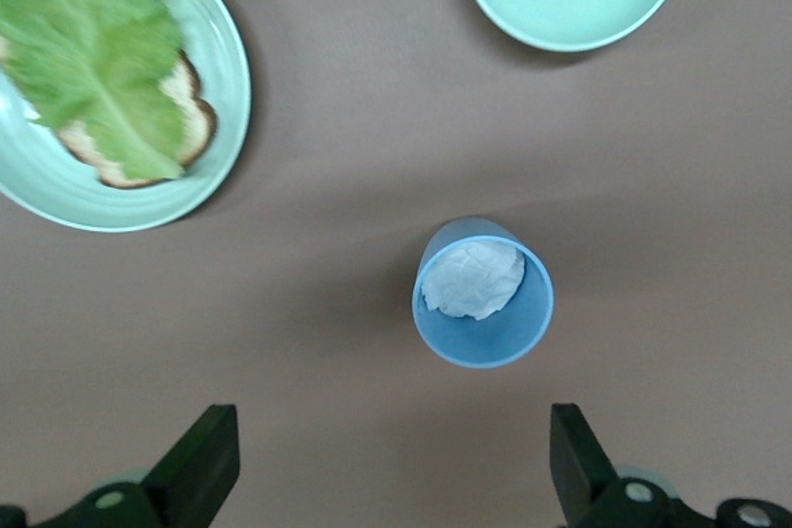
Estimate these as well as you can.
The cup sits 17.5 centimeters from the gripper's fingertips.
